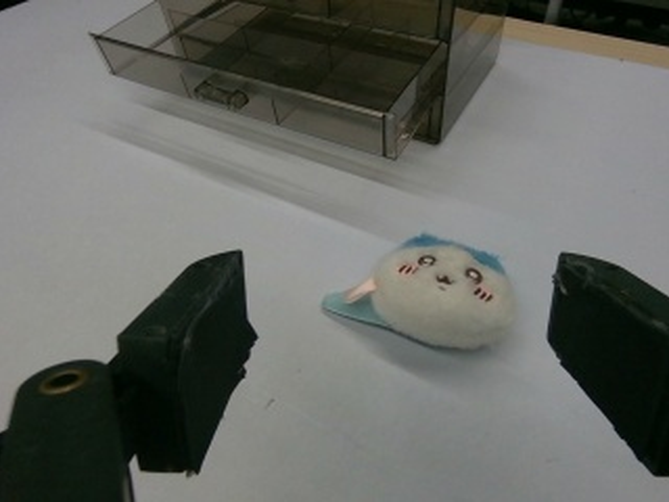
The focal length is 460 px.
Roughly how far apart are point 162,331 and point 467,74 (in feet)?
0.97

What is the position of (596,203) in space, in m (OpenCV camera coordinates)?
(0.157, -0.028, 0.262)

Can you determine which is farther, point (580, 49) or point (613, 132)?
point (580, 49)

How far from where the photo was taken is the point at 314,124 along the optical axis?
10.20 inches

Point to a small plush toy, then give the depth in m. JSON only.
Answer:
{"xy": [444, 289], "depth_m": 0.189}

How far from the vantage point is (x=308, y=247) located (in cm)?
25.7

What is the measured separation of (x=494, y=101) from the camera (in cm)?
33.8

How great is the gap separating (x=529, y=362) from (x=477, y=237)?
7.8cm

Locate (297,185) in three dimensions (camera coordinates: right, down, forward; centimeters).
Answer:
(-2.3, -4.2, 29.2)

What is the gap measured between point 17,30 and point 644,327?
60.2cm

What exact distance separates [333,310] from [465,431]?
0.08 m

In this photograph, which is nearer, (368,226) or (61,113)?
(368,226)

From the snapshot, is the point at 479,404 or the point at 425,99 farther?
the point at 425,99

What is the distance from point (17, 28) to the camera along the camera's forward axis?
481mm

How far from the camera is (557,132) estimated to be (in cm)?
30.8

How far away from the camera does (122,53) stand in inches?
12.14

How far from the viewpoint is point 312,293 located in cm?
23.6

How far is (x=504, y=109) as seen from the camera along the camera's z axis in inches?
13.00
